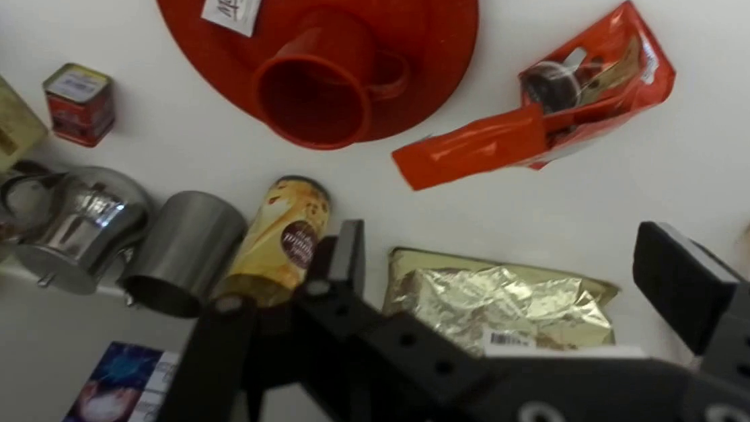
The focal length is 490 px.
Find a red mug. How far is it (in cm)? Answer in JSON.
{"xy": [321, 84], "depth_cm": 44.7}
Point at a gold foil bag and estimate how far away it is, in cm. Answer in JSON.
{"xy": [476, 297], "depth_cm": 58.6}
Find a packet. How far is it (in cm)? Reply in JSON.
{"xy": [602, 79], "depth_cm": 36.4}
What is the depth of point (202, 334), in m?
0.10
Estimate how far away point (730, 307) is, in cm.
11.1
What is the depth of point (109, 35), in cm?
47.1
